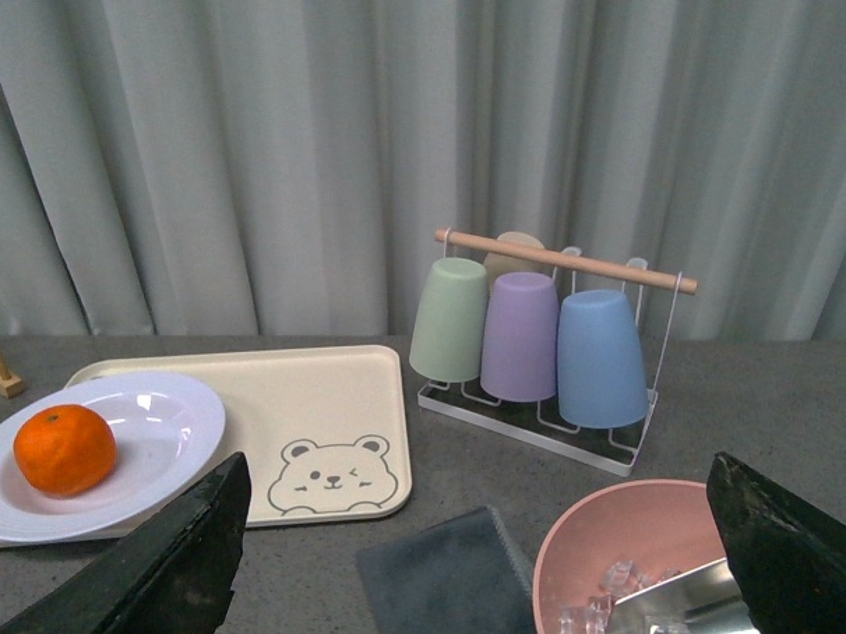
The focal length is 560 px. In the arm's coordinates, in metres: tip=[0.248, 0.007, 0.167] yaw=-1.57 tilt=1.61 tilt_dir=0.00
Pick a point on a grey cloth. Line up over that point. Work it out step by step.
Grey cloth: at (450, 588)
Spot straight below the gripper: below the image
Error right in the image ≈ 0.004 m
Error up in the image ≈ 0.196 m
Image right, in the arm's axes = (cos(yaw), sin(yaw)) = (cos(-1.57), sin(-1.57)) = (0.001, -1.000)
Image up, in the arm's axes = (-sin(yaw), cos(yaw)) = (1.000, 0.001)
Move = error right × image right + error up × image up = 0.004 × (0.001, -1.000) + 0.196 × (1.000, 0.001) = (0.196, -0.004) m
Goal = tip + move = (0.248, 0.007) + (0.196, -0.004) = (0.444, 0.003) m
Distance to move = √(0.196² + (-0.004)²) = 0.196 m
Lined up before the move (within 0.02 m)? 0.196 ≥ 0.02, so no
